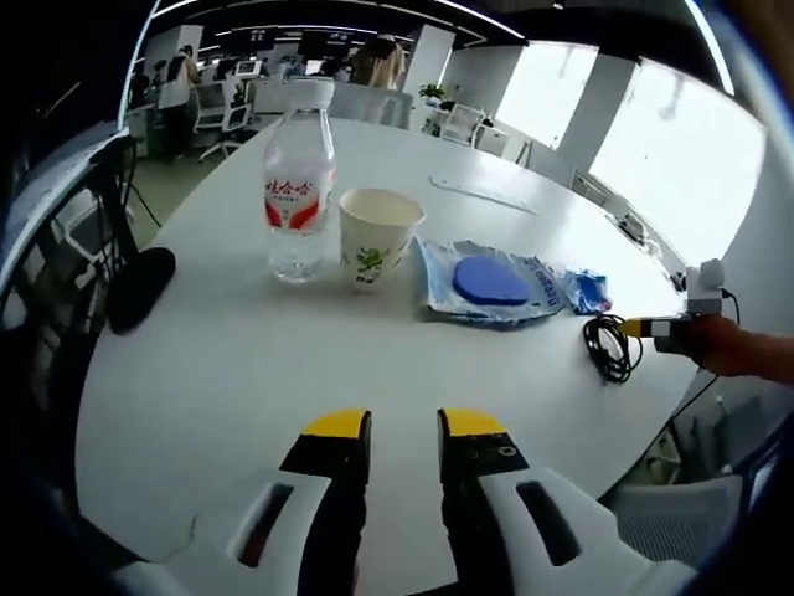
By the rule that equal-sized things look smaller with distance, which of two equal-sized objects at these positions would seem largest, the thin pale strip or the paper cup? The paper cup.
If the camera faces along -z, as in OpenGL, which would have the larger z coordinate, the paper cup or the thin pale strip? The paper cup.
